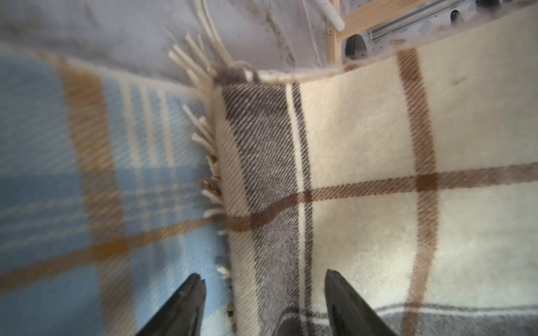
Input: left or right of the gripper, the cloth at pixel (107, 235)?
1) left 2) right
Output: 1
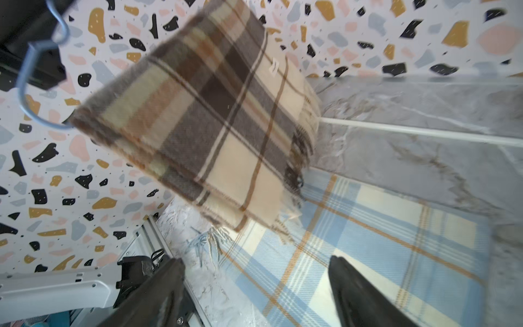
Input: left or right of the gripper, the cloth at pixel (209, 114)?
1) left 2) right
Output: 1
